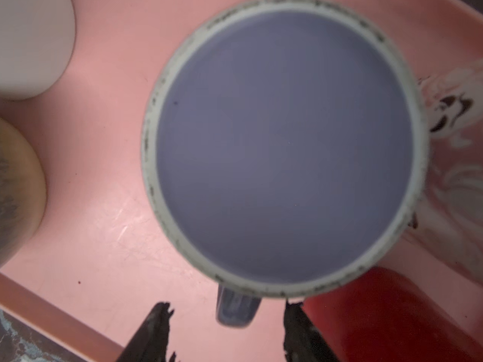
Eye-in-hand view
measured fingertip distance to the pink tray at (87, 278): 11.8 cm
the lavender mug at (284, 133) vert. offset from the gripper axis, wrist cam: up by 6.6 cm
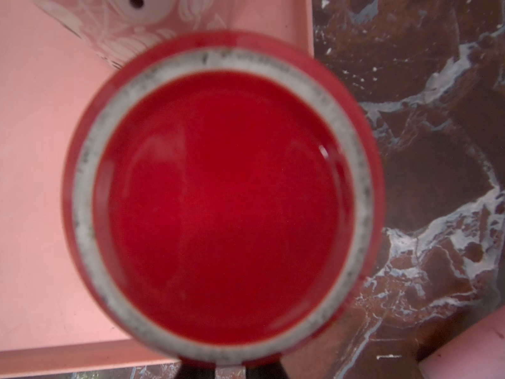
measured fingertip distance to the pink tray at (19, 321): 15.9 cm
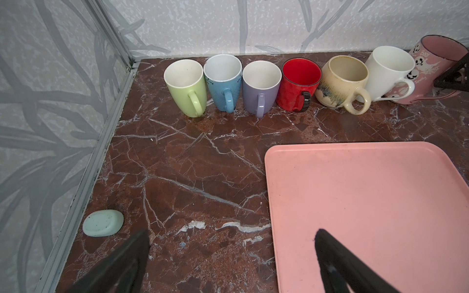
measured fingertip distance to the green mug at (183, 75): 36.7 cm
